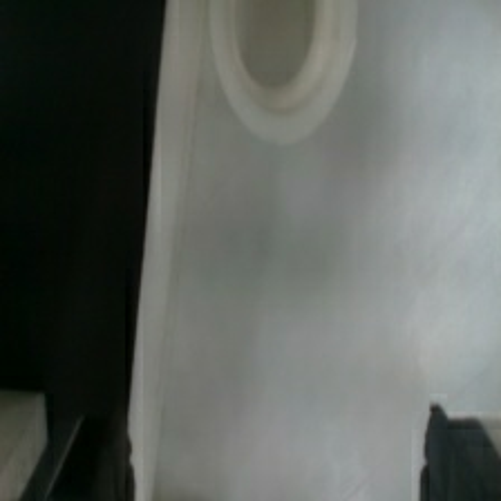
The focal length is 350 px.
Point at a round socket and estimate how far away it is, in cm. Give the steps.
Location: (280, 57)
Edges: (218, 71), (347, 71)
Size in pixels = 347 − 218 = 129 px
Physical size ≈ 4.0 cm
Depth = focal length × physical size / size in pixels = 350 × 4.0 / 129 = 10.9 cm
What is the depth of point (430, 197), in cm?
11.5
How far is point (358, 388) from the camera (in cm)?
12.6
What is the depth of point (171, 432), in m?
0.127
